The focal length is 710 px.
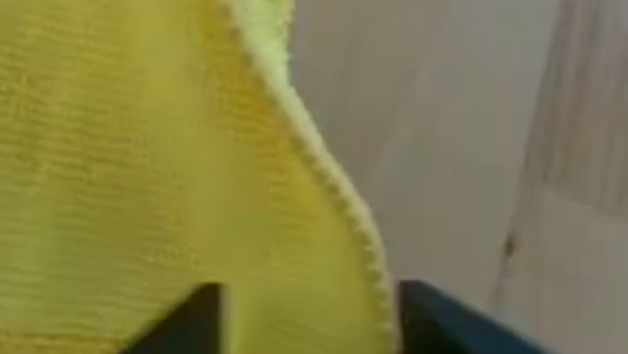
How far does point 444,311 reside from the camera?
95 millimetres

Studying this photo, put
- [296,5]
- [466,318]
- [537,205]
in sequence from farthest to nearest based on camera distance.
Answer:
[537,205] → [296,5] → [466,318]

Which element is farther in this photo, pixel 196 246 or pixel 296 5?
pixel 296 5

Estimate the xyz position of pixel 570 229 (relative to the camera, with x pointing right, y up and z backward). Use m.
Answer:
(0.058, -0.012, -0.167)

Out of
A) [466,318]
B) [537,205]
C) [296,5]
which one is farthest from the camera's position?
[537,205]

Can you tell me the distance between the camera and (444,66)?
0.502 ft

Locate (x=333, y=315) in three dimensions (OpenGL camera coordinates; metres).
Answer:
(0.003, -0.021, -0.106)

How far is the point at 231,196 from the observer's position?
113 millimetres

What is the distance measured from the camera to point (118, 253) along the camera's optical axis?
10.9 centimetres

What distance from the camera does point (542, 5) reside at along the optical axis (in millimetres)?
166

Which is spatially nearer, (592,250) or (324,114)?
(324,114)

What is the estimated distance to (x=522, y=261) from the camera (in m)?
0.16

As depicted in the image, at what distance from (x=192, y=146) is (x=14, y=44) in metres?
0.03

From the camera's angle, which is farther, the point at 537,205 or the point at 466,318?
the point at 537,205

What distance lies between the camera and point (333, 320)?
0.11 meters

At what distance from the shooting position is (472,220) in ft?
0.51

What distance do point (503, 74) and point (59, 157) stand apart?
0.10 m

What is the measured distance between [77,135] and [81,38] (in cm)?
1.6

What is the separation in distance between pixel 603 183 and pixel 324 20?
8.0cm

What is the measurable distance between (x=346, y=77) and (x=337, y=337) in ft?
0.19

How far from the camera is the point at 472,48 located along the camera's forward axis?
0.514 ft

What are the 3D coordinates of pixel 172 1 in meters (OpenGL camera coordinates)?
(-0.023, 0.028, -0.112)
